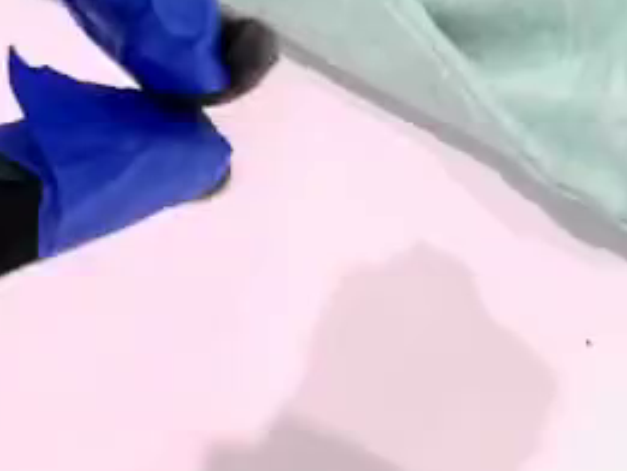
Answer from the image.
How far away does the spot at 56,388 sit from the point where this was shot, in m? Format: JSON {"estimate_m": 0.209}
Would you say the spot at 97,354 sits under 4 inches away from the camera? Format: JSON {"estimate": false}
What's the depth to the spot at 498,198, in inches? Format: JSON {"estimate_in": 6.5}
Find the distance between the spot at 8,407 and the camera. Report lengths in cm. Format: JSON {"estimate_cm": 21.5}
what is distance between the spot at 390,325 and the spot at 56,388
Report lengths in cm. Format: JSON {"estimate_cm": 7.6}
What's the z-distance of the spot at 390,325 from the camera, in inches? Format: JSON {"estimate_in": 6.7}
